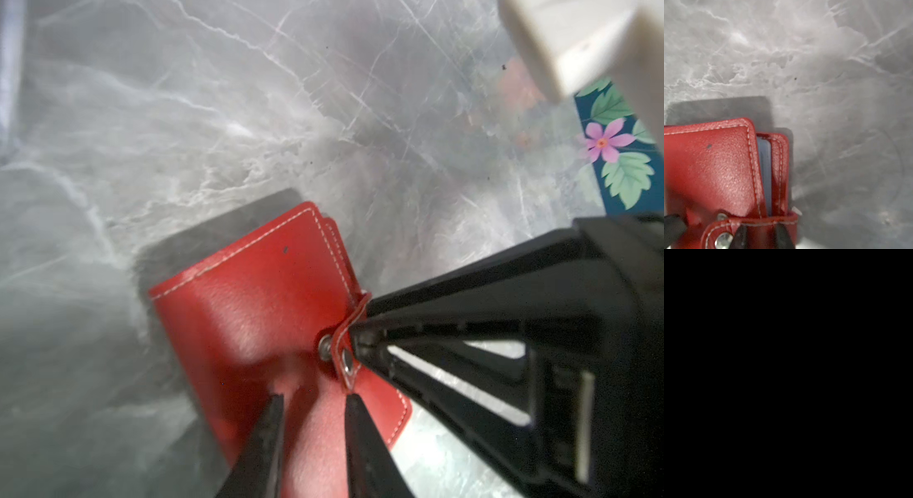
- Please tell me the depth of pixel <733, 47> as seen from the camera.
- 9.3 centimeters.
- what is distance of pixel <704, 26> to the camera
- 9.5 centimeters.
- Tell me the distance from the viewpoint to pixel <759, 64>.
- 9.2 centimeters.
